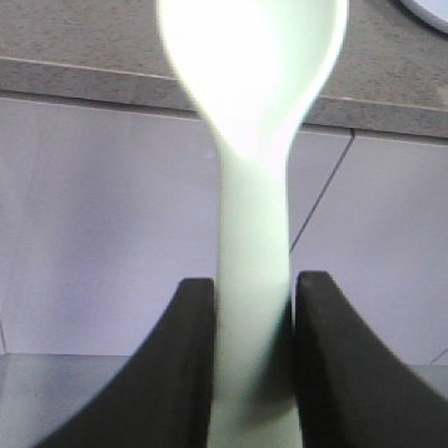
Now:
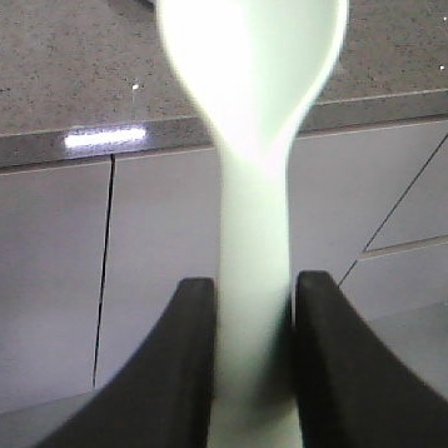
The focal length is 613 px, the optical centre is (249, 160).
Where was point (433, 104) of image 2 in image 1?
out of view
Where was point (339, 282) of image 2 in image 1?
out of view
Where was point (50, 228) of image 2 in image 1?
hidden
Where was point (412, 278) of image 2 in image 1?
out of view
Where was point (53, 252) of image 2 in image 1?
hidden
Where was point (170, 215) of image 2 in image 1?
[377, 201]
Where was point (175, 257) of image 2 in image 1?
[362, 243]
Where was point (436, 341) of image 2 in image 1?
out of view
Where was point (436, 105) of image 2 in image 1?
out of view
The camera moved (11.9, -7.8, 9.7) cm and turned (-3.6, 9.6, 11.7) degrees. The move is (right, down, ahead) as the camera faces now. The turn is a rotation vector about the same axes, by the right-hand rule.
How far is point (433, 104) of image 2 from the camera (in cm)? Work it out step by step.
In image 1: out of view, so can't triangulate
Depth ~ 65.7 cm
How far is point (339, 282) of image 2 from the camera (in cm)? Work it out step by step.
In image 1: out of view, so can't triangulate
Depth ~ 103.1 cm
